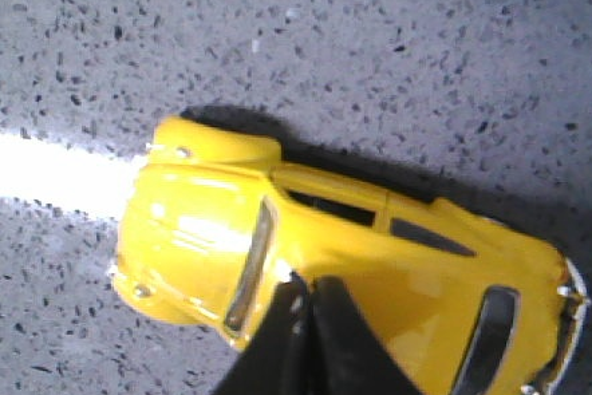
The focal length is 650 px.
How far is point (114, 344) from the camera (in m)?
0.176
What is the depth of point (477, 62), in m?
0.161
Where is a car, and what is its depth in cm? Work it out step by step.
Position in the image: (476, 305)
Edge pixels: (131, 200), (570, 354)
Apparent span = sqrt((570 - 131)^2 + (354 - 200)^2) = 465 px
Physical span: about 10.4 cm
Distance from the camera = focal length * physical span / apparent span = 650 * 10.4 / 465 = 14.5 cm
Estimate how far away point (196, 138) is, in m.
0.150
